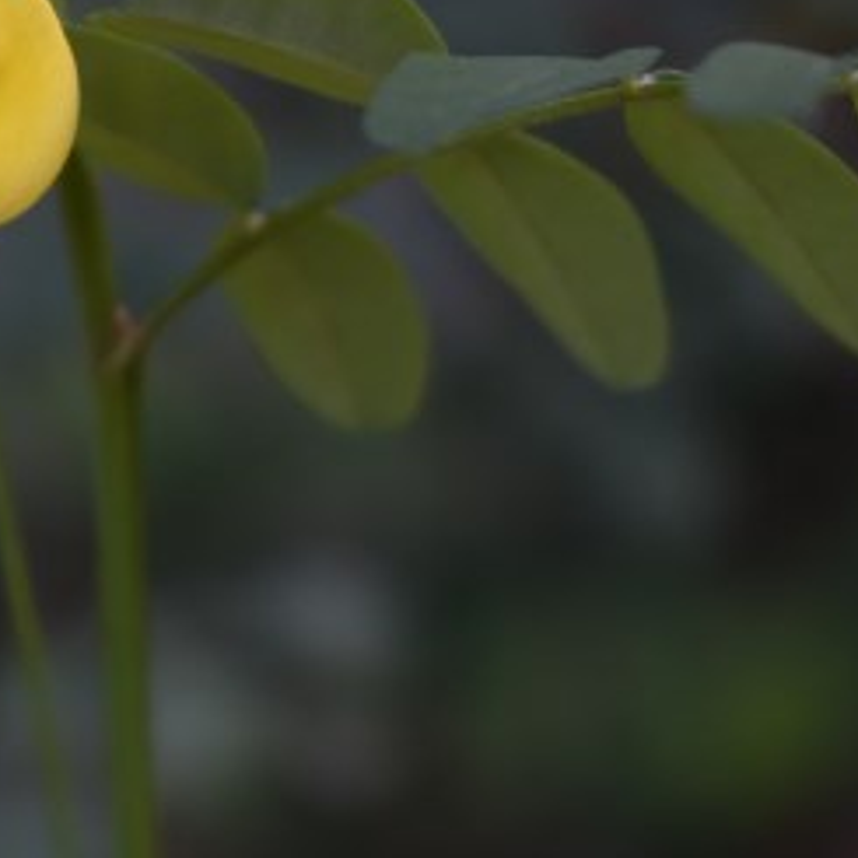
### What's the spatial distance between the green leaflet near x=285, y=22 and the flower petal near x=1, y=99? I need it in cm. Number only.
1.9

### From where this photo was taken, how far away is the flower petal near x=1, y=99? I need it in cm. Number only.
25.7

